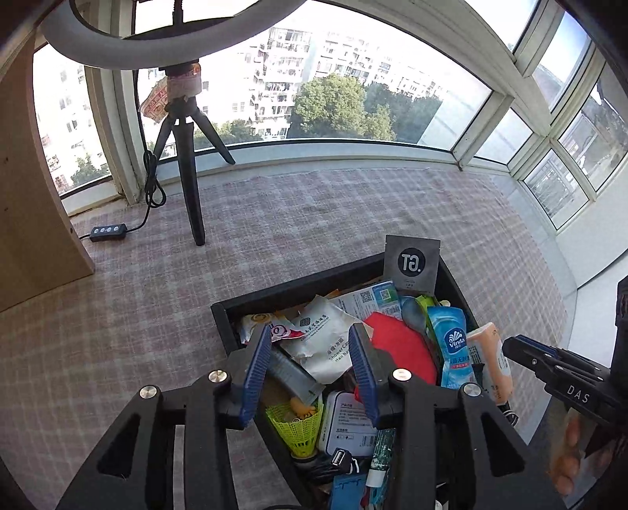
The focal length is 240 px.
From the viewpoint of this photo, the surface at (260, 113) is 34.2 cm away.
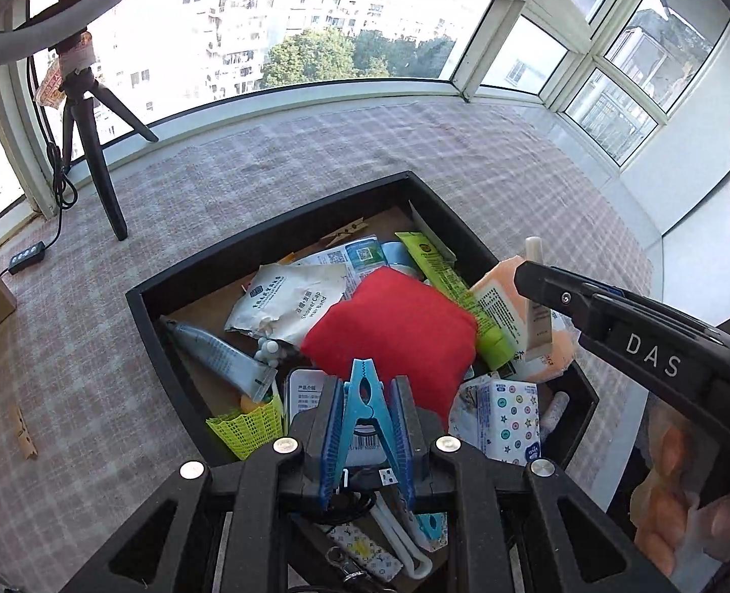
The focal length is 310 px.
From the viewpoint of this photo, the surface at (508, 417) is 20.1 cm away.
